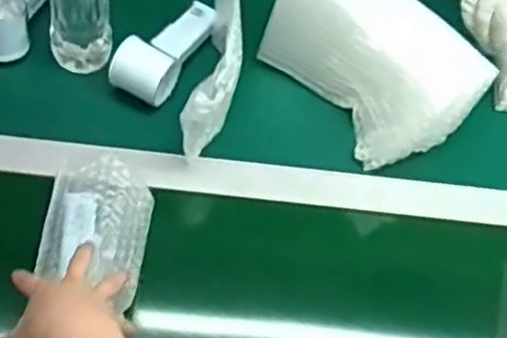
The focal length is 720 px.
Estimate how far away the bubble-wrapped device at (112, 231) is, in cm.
66.2
